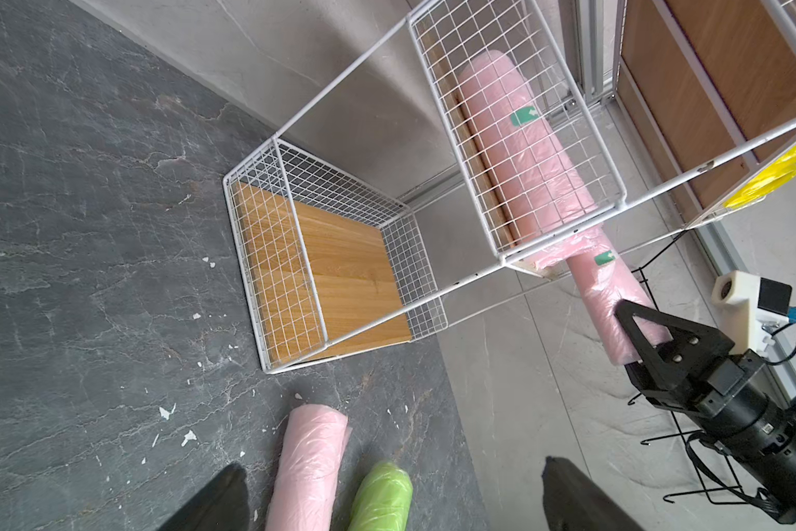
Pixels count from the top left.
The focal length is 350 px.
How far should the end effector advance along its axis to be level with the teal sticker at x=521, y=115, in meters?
0.202

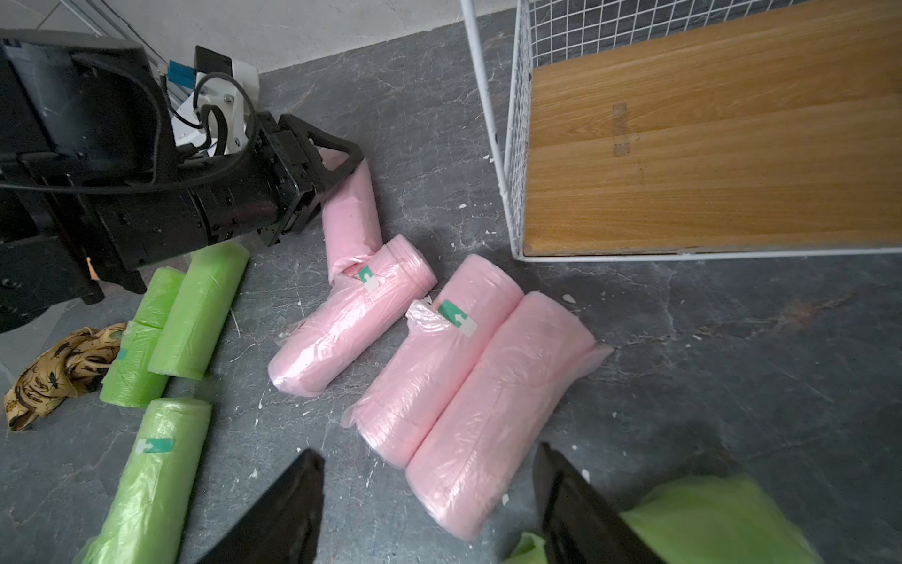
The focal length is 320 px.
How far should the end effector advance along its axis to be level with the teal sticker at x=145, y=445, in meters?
0.111

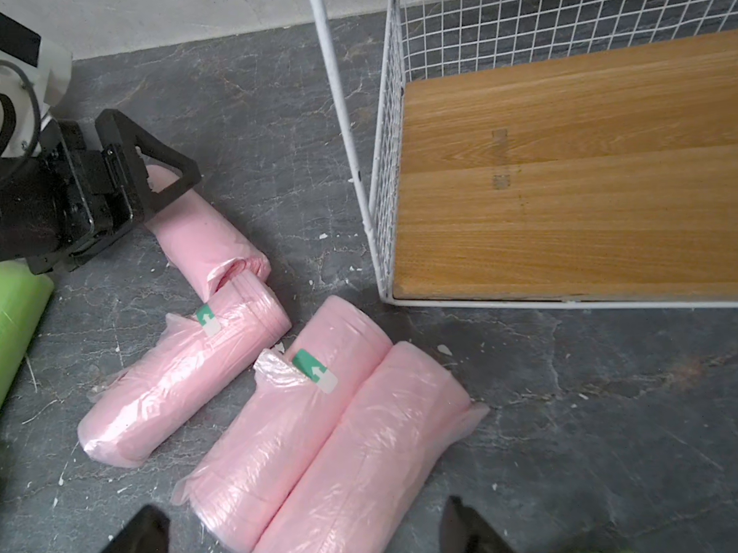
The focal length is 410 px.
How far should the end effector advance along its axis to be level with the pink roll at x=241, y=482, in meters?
0.084

